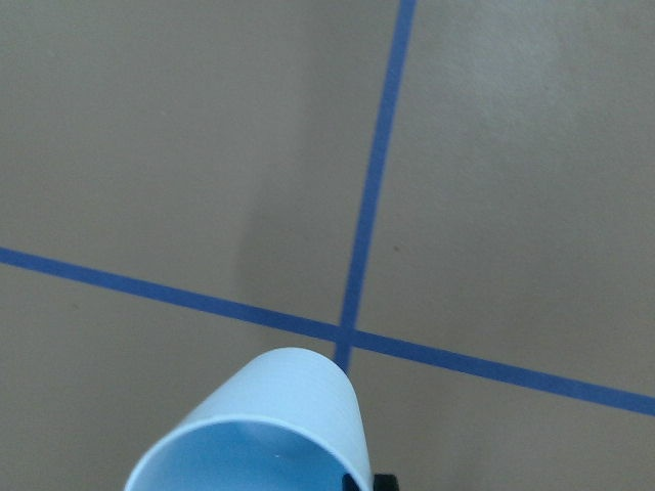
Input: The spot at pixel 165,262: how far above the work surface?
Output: 0.0 cm
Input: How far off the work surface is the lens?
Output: 29.5 cm
